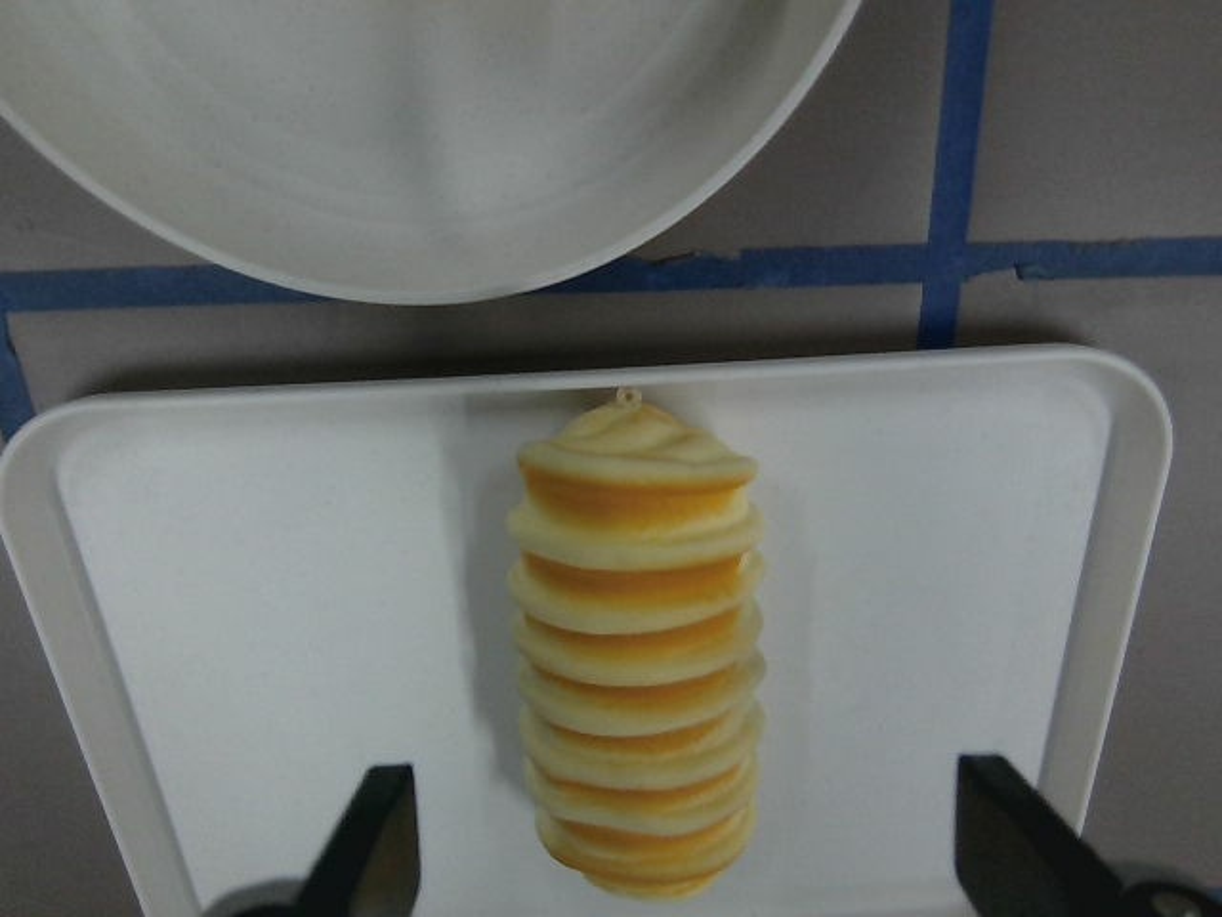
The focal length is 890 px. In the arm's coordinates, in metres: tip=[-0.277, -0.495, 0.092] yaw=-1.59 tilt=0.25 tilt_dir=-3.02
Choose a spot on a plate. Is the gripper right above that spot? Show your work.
Plate: pixel (384, 151)
Spot straight below the gripper: (656, 623)
Gap right in the picture ≈ -0.059 m
Gap up in the picture ≈ 0.106 m
Picture right, in the arm's axes = (cos(yaw), sin(yaw)) = (cos(-1.59), sin(-1.59)) = (-0.019, -1.000)
Picture up, in the arm's axes = (-sin(yaw), cos(yaw)) = (1.000, -0.019)
Move = gap right · picture right + gap up · picture up = -0.059 · (-0.019, -1.000) + 0.106 · (1.000, -0.019) = (0.107, 0.057) m
Goal = tip + move = (-0.277, -0.495) + (0.107, 0.057) = (-0.170, -0.438) m
Length of the move = √(0.107² + 0.057²) = 0.121 m
Lined up (within 0.02 m)? 0.121 ≥ 0.02, so no
